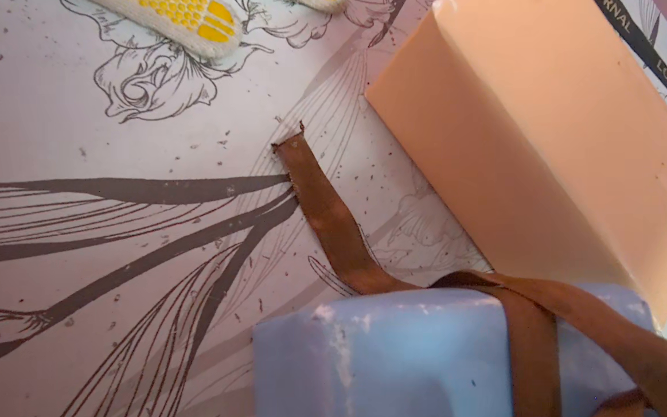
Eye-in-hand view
> Ranking the spot at column 129, row 349 and the spot at column 250, row 15 by distance from the camera, which comes out farther? Reply in plain English.
Looks like the spot at column 250, row 15.
> Which object lies further away from the lens, the spot at column 72, row 359 or the spot at column 284, row 267? Reply in plain English.
the spot at column 284, row 267
> Can you tell me which is farther away, the spot at column 234, row 42 or the spot at column 214, row 345? Reply in plain English.
The spot at column 234, row 42 is further.
> I'd like the distance from the camera to the spot at column 223, row 388. Reply in plain English.
It's roughly 5.8 inches from the lens.
> Compute the norm of the vector from the spot at column 129, row 349 to the spot at column 284, row 267. Reply in plain English.
Roughly 2.6 inches in a straight line.
